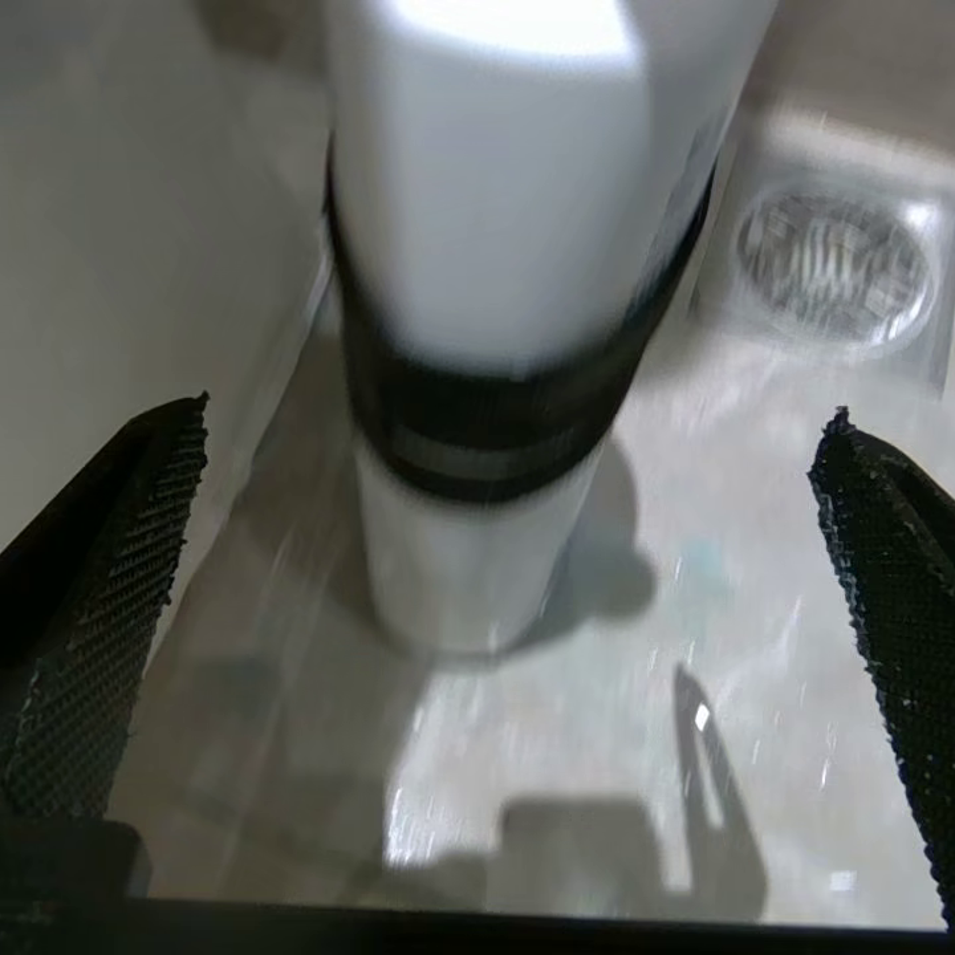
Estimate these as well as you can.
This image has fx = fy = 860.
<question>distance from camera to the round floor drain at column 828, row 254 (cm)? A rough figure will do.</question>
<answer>It's 38 cm away.</answer>
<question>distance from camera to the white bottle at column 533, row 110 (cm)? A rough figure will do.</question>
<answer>It's 9 cm away.</answer>
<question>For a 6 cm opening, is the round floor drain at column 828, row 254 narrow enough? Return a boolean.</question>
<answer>False</answer>
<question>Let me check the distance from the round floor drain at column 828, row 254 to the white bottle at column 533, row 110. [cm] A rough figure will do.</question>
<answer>34 cm or so.</answer>
